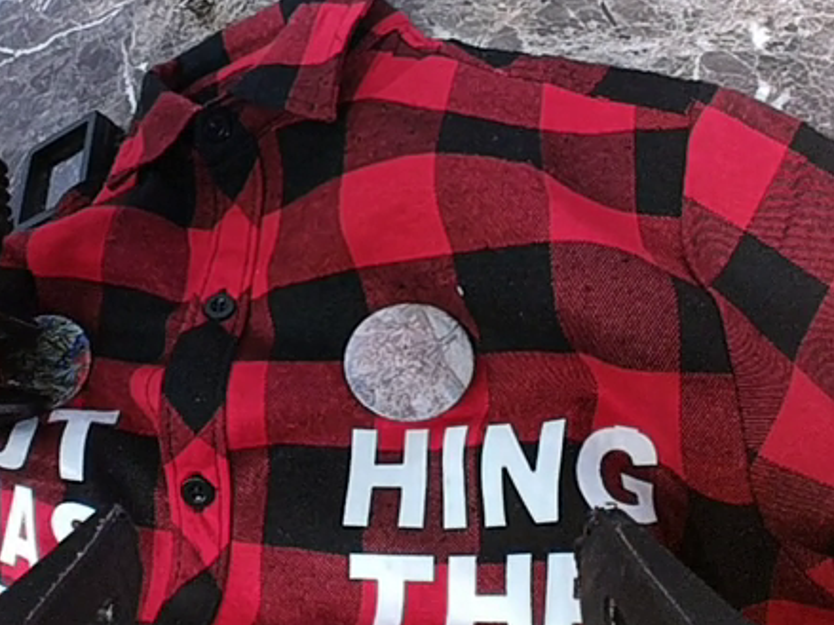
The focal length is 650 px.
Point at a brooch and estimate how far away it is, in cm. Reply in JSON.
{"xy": [411, 361], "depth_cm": 21.4}
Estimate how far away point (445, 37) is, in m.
0.301
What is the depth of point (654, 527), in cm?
16.1
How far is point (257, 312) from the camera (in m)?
0.247
